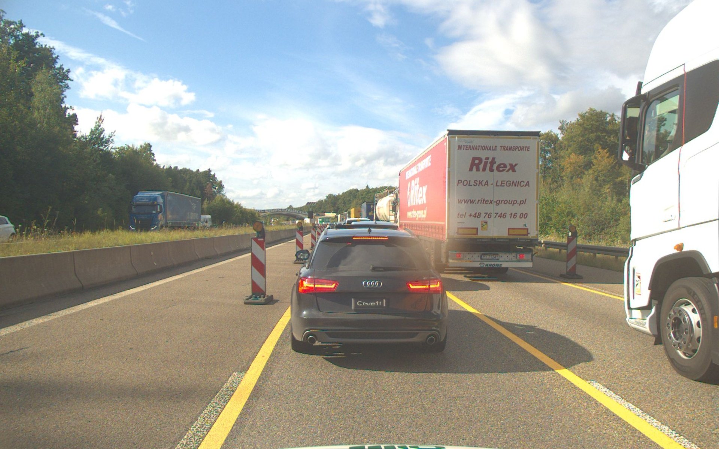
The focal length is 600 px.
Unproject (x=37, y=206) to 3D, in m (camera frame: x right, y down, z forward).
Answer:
(-28.85, -1.19, 53.23)

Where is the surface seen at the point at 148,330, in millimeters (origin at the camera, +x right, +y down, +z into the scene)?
(-3052, 1472, 8518)

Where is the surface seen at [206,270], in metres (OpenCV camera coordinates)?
(-5.04, 1.49, 19.14)

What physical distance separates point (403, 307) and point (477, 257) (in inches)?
415

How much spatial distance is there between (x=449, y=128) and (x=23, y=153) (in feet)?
145

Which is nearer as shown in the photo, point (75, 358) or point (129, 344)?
point (75, 358)

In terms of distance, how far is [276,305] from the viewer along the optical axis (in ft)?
37.0

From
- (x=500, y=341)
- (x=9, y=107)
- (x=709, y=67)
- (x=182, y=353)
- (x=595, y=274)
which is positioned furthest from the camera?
(x=9, y=107)

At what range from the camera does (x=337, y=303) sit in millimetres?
6354

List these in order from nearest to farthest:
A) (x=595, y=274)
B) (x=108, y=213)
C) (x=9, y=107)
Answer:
1. (x=595, y=274)
2. (x=9, y=107)
3. (x=108, y=213)

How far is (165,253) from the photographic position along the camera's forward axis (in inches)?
783

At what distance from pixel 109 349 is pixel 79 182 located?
205ft

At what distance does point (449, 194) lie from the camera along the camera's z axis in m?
15.9

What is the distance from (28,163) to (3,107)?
20.7ft

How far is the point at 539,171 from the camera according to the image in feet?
53.9

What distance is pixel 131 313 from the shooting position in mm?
9987

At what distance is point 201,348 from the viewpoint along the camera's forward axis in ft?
24.2

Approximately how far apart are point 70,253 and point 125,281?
8.47ft

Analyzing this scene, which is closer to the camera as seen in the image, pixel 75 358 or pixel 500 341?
pixel 75 358

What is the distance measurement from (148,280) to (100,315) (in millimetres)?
5810

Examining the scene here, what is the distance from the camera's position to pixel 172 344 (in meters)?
7.56

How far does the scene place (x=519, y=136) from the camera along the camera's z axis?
1635 centimetres

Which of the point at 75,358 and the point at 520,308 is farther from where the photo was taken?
the point at 520,308
